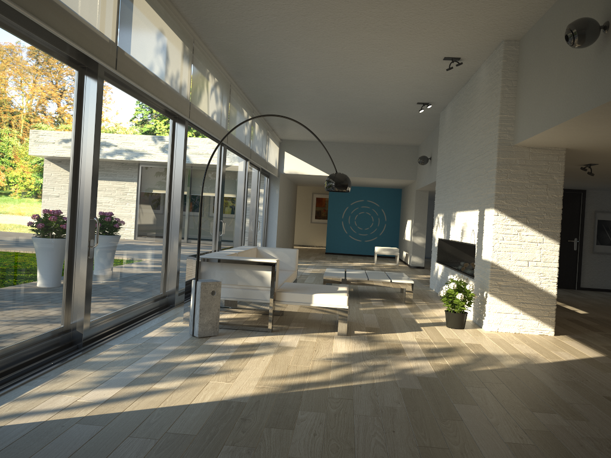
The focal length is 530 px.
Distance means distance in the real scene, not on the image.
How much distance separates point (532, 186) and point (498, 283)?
107cm

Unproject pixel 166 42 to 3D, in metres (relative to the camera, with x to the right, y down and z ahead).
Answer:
(-1.32, -1.72, 5.03)

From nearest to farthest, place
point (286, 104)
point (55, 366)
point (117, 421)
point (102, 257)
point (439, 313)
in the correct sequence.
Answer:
point (117, 421), point (55, 366), point (102, 257), point (439, 313), point (286, 104)

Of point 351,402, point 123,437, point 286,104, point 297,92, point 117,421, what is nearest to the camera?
point 123,437

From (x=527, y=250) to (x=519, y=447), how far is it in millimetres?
3275

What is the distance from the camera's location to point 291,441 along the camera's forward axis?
2515 millimetres

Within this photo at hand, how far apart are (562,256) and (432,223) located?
7353 millimetres

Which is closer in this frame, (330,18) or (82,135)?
(82,135)

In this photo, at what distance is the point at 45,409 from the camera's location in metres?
2.72

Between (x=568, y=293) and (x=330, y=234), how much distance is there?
27.3 feet

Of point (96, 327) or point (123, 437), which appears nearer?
point (123, 437)

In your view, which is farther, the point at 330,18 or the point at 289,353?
the point at 330,18

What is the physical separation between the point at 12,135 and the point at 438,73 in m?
5.23

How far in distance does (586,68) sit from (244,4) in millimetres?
3013

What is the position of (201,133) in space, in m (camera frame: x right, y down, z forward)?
(-1.30, -1.11, 6.62)

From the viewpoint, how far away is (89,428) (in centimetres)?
252

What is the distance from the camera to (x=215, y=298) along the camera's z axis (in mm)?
4552

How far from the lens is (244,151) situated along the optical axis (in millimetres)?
9079

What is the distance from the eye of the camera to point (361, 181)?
1462cm

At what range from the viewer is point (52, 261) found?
3745mm

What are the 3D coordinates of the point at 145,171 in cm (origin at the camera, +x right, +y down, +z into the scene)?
(-155, -49, 512)

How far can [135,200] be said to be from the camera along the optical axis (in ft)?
16.1

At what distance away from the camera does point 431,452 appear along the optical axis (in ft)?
8.10
